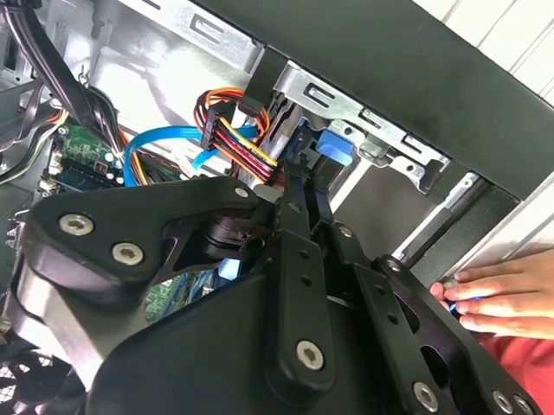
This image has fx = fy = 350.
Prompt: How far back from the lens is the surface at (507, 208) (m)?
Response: Estimated at 0.154 metres.

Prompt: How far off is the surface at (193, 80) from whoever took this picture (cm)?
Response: Somewhere near 29.1 centimetres.

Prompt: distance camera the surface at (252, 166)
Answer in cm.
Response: That's 15.6 centimetres.

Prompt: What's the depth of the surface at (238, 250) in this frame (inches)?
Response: 4.4 inches, roughly.

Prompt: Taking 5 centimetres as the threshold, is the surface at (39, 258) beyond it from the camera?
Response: Yes.

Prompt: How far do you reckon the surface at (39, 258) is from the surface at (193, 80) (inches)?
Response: My estimate is 10.1 inches.

